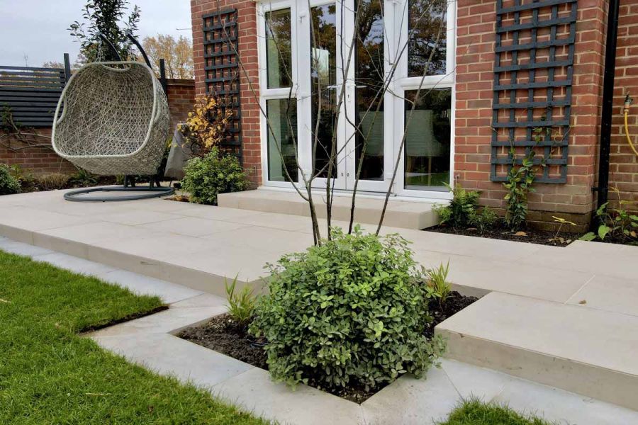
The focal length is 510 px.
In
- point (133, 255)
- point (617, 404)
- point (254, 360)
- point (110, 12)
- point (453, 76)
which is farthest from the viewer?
point (110, 12)

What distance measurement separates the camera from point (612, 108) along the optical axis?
3656 millimetres

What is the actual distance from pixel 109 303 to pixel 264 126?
3.41 m

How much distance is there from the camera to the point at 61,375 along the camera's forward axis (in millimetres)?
1762

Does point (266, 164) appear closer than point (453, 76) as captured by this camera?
No

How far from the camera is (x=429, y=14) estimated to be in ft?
14.3

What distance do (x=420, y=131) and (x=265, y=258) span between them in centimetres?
212

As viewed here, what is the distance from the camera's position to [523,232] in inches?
148

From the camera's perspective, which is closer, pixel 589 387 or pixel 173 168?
pixel 589 387

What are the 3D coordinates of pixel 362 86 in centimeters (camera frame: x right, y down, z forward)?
(40, -115, 471)

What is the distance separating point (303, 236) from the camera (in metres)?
3.77

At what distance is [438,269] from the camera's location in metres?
2.69

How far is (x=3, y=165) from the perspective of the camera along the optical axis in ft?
23.0

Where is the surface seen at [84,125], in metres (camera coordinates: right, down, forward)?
(-2.94, -1.09, 6.44)

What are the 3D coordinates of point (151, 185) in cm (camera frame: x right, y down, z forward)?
(-209, -34, 641)

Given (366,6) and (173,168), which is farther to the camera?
(173,168)

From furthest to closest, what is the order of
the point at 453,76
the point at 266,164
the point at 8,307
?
the point at 266,164
the point at 453,76
the point at 8,307

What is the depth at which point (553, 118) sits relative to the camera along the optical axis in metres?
3.68

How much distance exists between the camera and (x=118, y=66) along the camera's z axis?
6.71 meters

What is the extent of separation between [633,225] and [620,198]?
275 mm

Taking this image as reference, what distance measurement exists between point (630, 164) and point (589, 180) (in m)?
0.36

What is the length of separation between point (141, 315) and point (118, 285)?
0.49 metres

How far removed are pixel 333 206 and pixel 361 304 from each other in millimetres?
2817
